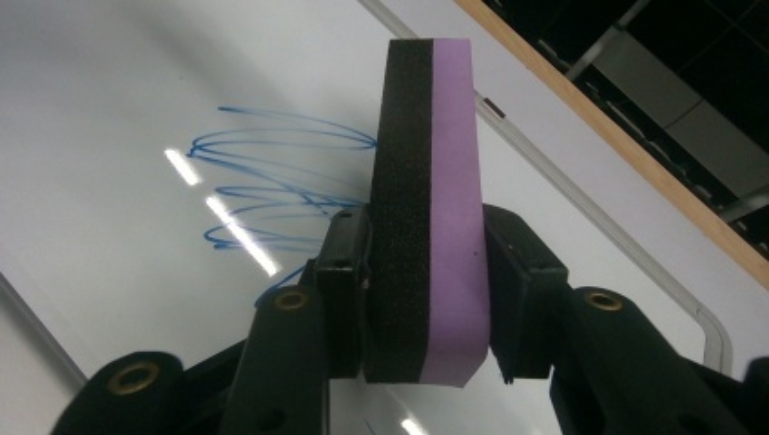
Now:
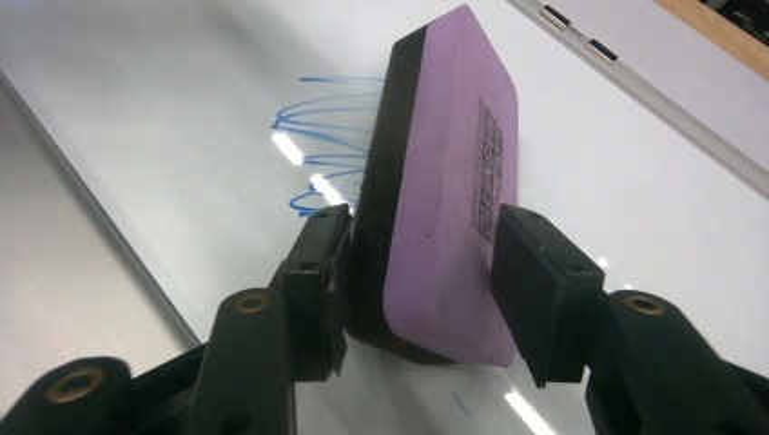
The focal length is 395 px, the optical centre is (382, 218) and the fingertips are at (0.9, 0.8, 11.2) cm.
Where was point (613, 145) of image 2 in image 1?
[502, 191]
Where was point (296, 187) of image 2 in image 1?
[211, 219]
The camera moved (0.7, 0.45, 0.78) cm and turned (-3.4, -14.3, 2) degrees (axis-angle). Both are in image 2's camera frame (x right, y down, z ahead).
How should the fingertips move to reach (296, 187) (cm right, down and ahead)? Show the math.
Same point in image 1: (211, 219)
Lens distortion: small
With the camera's turn undone = (211, 219) rotated by (3.4, 14.3, -2) degrees = (318, 200)
Parallax in x = 318 − 296 = 22 px
Pixels from centre = 318 − 382 = -64 px
Depth = (focal length × move right − pixels from centre × move ahead) / parallax = (395 × 0.7 − (-64) × 0.78) / 22 = (276.5 − (-49.92)) / 22 = 326.42 / 22 = 14.8 cm
Right of the camera = (x − centre x) × depth / focal length = (296 − 382) × 14.8 / 395 = -3.2 cm
Down from the camera = (y − centre y) × depth / focal length = (187 − 218) × 14.8 / 395 = -1.2 cm
Offset = (right, down, depth) − fingertips = (-3.2, -1.2, 14.8) − (0.9, 0.8, 11.2) = (-4.1, -2.0, 3.6) cm
Between the fingers? no
